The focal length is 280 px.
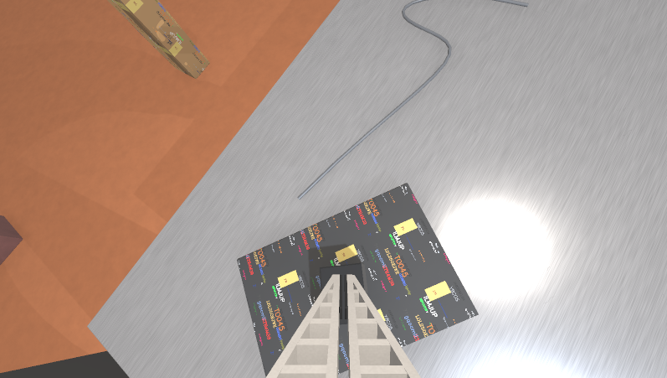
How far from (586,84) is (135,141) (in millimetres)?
1990

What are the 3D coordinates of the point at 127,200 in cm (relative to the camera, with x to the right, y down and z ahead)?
(-110.2, 6.5, 155.1)

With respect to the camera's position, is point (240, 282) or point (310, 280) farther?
point (240, 282)

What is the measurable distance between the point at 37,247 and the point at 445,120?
2.171 m

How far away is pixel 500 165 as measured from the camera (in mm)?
294

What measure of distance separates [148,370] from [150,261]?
11.5 cm

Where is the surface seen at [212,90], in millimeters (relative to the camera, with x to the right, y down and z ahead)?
(-710, -574, 1691)

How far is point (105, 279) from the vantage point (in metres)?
1.418

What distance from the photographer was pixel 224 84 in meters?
1.688

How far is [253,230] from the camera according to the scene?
1.083 ft

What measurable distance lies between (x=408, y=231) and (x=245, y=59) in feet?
5.831

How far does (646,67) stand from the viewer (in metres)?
0.295

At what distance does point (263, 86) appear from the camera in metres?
1.619

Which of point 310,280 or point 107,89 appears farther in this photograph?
point 107,89

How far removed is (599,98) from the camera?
0.295m

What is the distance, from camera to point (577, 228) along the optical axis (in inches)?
10.22

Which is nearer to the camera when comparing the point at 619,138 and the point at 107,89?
the point at 619,138
